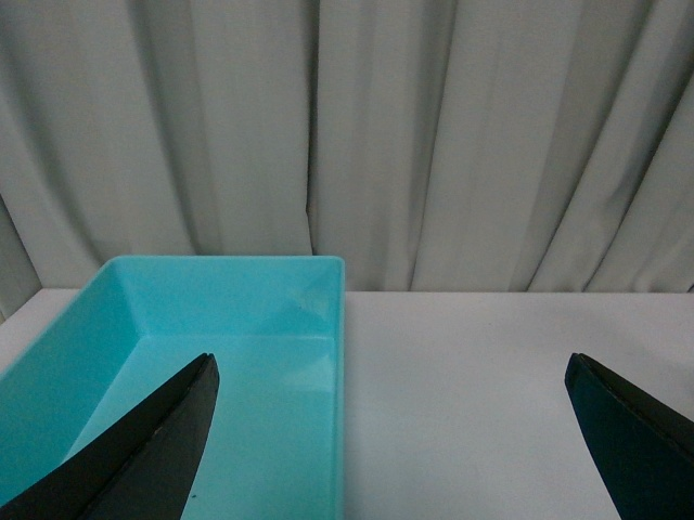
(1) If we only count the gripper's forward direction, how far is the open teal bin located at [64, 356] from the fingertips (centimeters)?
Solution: 20.5 centimeters
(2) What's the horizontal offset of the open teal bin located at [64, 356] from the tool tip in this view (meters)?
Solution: left by 0.252 meters
